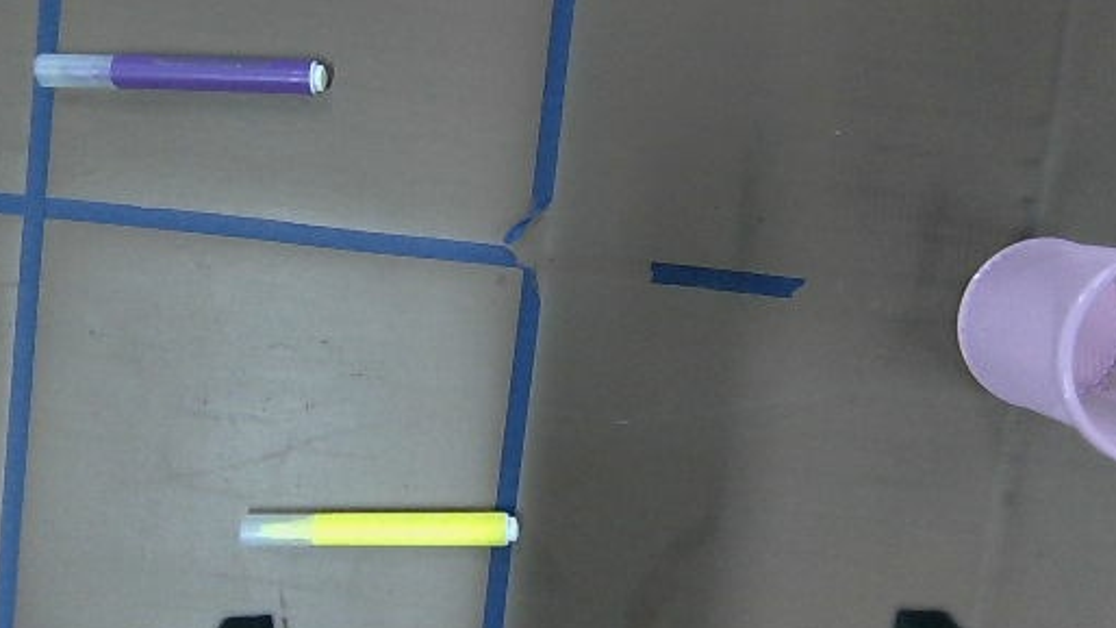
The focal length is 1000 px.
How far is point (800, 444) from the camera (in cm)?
48.8
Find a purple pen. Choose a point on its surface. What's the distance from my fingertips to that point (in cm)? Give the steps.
Where the fingertips would meet: pixel (588, 624), depth ≈ 16.0 cm
Purple pen: pixel (59, 72), depth ≈ 46.4 cm
Forward = object depth - fingertip depth = 46.4 - 16.0 = 30.4 cm
Right of the fingertips ≈ -22.2 cm
Down from the fingertips ≈ -14.4 cm
Distance = sqrt(forward^2 + right^2 + down^2) = sqrt(30.4^2 + (-22.2)^2 + (-14.4)^2) = 40.3 cm
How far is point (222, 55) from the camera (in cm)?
47.1
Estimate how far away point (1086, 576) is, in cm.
49.4
